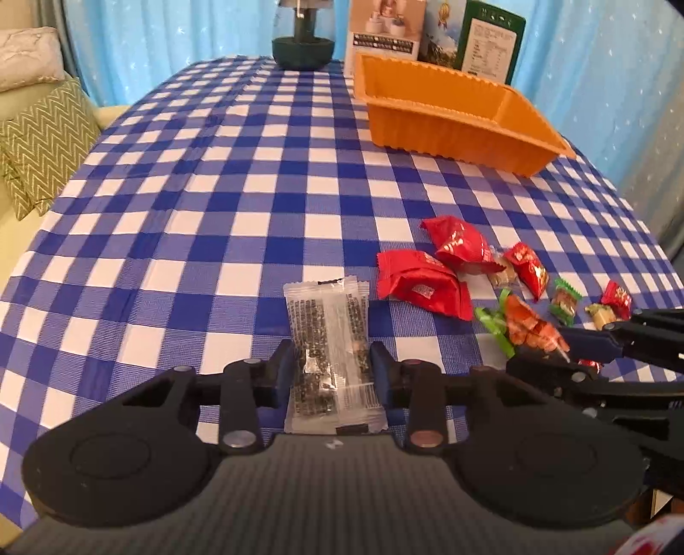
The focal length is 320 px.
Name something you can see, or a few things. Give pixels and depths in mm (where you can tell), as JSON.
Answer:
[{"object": "dark round appliance", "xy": [304, 47], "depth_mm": 490}, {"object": "clear packet", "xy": [329, 342]}, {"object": "orange tray", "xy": [449, 128], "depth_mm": 290}]

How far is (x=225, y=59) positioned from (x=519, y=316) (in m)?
0.764

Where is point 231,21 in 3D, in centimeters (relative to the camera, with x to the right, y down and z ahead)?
(-30.3, -73.7, 69.5)

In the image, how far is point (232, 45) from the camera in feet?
2.502

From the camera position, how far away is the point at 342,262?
0.222 m

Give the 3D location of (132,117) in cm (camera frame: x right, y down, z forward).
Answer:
(-29.7, -22.6, 36.5)

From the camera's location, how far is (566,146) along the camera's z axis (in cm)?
28.9

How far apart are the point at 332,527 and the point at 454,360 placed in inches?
6.27

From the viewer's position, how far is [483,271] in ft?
0.666

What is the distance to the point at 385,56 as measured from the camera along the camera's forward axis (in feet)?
1.283

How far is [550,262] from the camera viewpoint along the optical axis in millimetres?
243

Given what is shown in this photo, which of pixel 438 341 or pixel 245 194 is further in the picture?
pixel 245 194

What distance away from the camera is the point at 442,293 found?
0.625ft

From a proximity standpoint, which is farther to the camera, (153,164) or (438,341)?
(153,164)

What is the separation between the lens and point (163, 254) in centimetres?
21.2

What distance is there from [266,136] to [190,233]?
0.165 meters

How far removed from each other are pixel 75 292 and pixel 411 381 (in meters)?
0.234

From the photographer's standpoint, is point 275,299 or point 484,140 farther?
point 484,140
